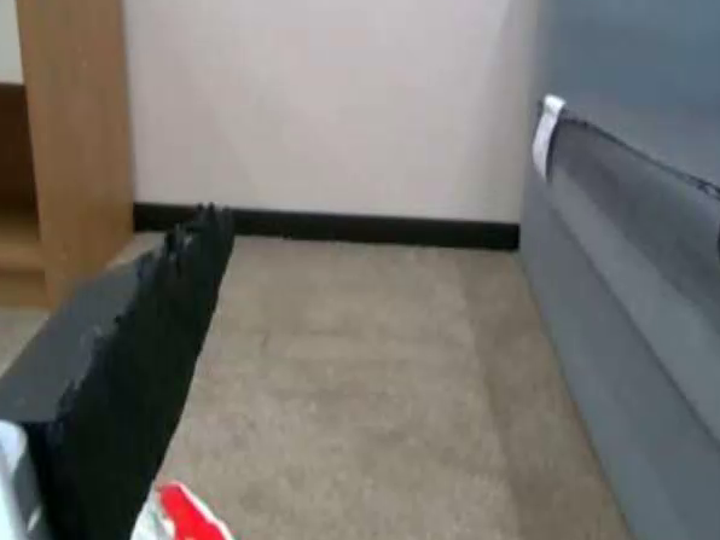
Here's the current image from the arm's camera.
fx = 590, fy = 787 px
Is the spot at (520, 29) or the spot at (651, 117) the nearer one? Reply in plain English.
The spot at (651, 117), by the look of it.
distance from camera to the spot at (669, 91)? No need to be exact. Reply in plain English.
I'd estimate 99 centimetres.
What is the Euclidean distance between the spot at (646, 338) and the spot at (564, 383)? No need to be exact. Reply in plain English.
About 34 centimetres, straight-line.
